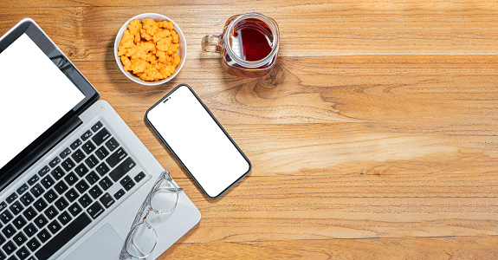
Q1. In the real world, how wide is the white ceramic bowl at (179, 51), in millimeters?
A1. 95

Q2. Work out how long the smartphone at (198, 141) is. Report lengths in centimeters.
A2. 15

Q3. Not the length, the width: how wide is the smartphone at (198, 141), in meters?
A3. 0.08

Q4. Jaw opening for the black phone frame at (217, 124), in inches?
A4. 3

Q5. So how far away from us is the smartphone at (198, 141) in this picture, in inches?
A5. 29

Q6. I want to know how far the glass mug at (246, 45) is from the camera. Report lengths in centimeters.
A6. 71

